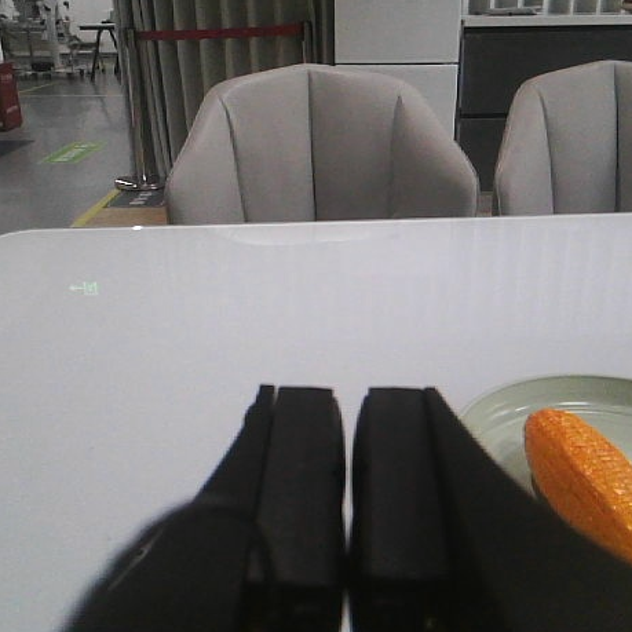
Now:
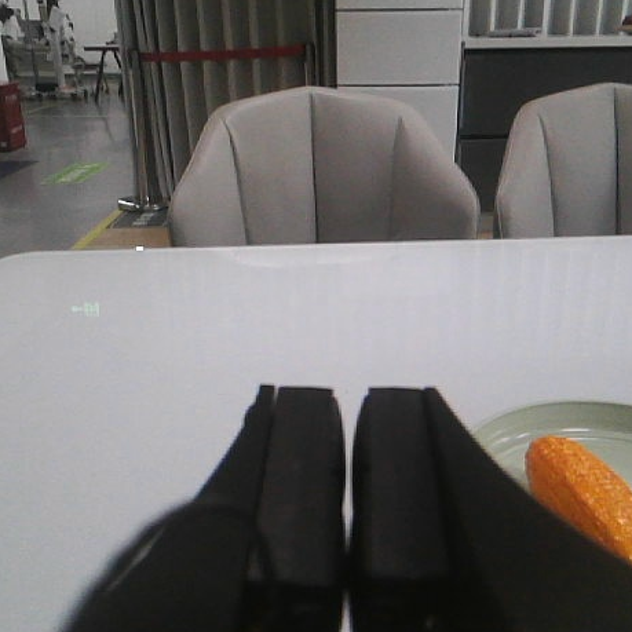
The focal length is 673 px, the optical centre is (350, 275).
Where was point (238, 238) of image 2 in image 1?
[236, 216]
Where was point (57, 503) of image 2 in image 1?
[57, 476]
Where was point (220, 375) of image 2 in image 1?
[219, 351]
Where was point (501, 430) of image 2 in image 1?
[500, 403]
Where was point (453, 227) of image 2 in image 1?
[452, 205]
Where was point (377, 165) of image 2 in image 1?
[376, 143]
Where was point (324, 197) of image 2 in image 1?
[322, 175]
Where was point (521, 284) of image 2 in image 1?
[520, 261]
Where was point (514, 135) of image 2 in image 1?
[513, 113]
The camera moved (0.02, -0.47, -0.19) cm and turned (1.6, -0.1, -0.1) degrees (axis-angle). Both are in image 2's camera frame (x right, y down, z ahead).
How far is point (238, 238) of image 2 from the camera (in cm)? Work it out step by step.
Match in image 1: (236, 216)
Lens distortion: small
With the camera's turn undone = (236, 216) rotated by (-1.6, 0.1, 0.1) degrees = (238, 235)
Disparity in y = 235 - 238 = -3 px, too small to triangulate
Depth ≈ 107.6 cm
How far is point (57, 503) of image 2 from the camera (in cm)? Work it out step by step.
Match in image 1: (57, 476)
Lens distortion: small
With the camera's turn undone = (57, 476) rotated by (-1.6, 0.1, 0.1) degrees = (55, 496)
Disparity in y = 496 - 503 = -7 px, too small to triangulate
Depth ≈ 40.8 cm
